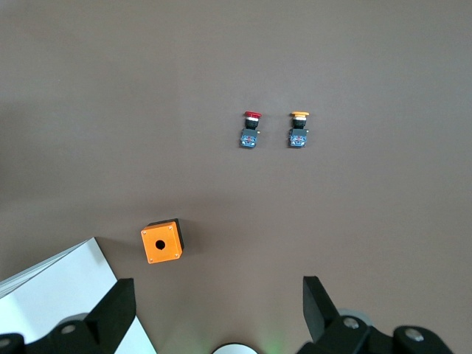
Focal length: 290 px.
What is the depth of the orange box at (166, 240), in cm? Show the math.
True span: about 8.5 cm
Edge pixels: (143, 245), (182, 237)
Span in the image = sqrt((182 - 143)^2 + (245 - 237)^2) = 40 px
Distance from the camera = focal length * true span / span in the image = 290 * 8.5 / 40 = 61.6 cm
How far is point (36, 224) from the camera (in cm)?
68.6
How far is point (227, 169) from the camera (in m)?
0.670
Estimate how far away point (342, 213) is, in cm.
68.1
